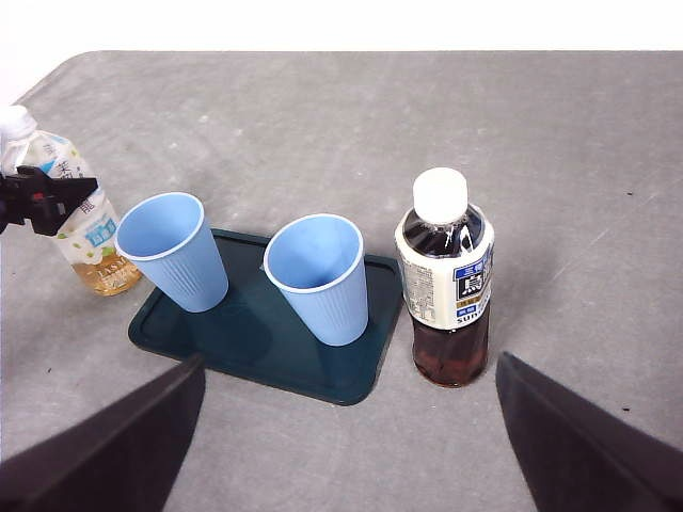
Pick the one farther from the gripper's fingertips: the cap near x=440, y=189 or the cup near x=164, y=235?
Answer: The cup.
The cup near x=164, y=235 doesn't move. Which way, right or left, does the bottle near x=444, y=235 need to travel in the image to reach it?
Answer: Left.
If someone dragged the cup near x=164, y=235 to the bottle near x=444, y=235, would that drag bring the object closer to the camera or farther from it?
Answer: Closer.
